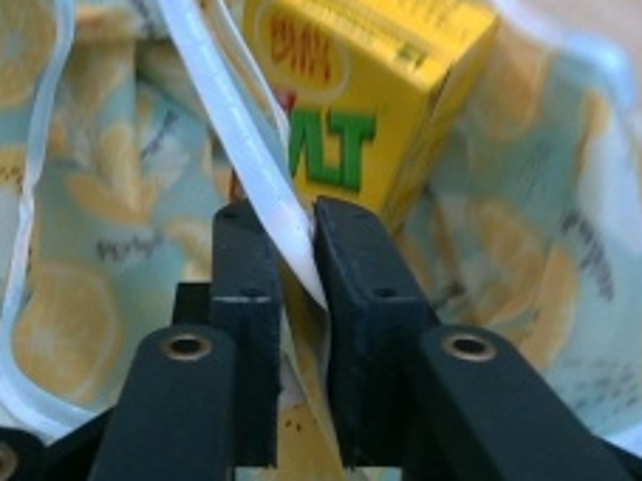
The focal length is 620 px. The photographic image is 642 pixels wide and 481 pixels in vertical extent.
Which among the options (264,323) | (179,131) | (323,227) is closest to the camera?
(264,323)

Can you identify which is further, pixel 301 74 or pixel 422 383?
pixel 301 74

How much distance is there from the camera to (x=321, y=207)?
4.29 inches

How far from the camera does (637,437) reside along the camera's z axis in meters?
0.18

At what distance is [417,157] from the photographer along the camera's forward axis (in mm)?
197

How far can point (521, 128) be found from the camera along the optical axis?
8.71 inches

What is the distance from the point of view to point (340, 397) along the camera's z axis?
8.5cm

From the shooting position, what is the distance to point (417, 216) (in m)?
0.26

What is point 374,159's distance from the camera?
0.19 metres

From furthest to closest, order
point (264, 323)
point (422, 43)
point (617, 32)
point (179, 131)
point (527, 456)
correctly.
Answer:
point (617, 32) > point (179, 131) > point (422, 43) > point (264, 323) > point (527, 456)

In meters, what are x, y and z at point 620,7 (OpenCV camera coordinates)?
(0.172, -0.136, 0.376)

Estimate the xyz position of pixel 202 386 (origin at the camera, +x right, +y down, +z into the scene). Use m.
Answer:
(-0.012, 0.015, 0.063)

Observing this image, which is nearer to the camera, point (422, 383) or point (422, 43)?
point (422, 383)

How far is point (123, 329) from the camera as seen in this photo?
0.20 metres

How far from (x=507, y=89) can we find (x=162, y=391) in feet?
0.62

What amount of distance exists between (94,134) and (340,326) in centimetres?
18.6

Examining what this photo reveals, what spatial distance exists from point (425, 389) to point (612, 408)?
0.14 m

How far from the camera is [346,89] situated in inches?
6.97

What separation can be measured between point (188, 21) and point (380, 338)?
62mm

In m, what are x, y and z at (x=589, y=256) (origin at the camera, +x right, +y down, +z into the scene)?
(0.082, 0.004, 0.203)

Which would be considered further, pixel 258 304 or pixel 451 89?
pixel 451 89

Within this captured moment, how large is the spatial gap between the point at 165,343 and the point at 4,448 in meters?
0.02
